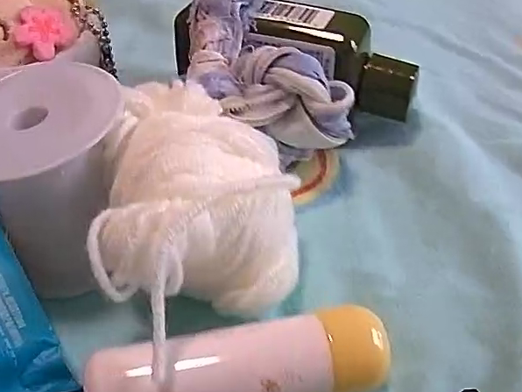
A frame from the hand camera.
Input: If the image were flipped left-to-right, on which side of the dark green bottle located at <335, 55> would the white spool be, right or left?
A: left B: right
Output: B: right
Input: Suppose the picture is drawn on a screen starting at its top row. Which shows up first, the yellow cap located at <356, 352> or the dark green bottle located at <335, 55>?
A: the yellow cap B: the dark green bottle
Output: B: the dark green bottle
Input: Which side of the frame, right or left, would you cut away to lose the white spool while keeping the white yarn ball?
A: right B: left
Output: B: left
Input: For the white yarn ball to have a smaller x coordinate than the dark green bottle located at <335, 55>, which way must the x-axis increase across the image: left or right?
A: left B: right
Output: B: right
